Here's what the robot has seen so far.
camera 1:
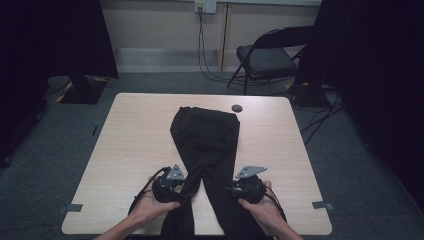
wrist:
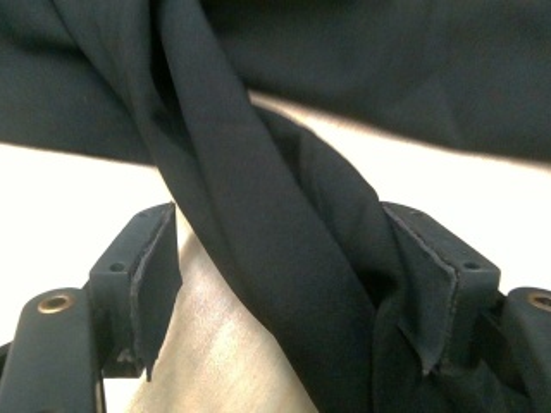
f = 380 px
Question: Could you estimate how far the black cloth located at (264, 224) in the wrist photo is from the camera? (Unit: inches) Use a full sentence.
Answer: The black cloth located at (264, 224) in the wrist photo is at a depth of 3.9 in.

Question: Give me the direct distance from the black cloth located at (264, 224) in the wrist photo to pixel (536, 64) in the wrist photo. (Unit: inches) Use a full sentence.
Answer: From the black cloth located at (264, 224) in the wrist photo to pixel (536, 64) in the wrist photo it is 5.5 in.

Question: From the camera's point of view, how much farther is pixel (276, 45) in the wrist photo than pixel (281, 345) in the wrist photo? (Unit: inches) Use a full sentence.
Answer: The depth of pixel (276, 45) in the wrist photo minus the depth of pixel (281, 345) in the wrist photo comes out to 2.2 in.

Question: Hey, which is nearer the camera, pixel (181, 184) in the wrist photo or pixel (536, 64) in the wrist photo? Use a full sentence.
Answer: Of pixel (181, 184) in the wrist photo and pixel (536, 64) in the wrist photo, the lower depth value goes to pixel (181, 184) in the wrist photo.

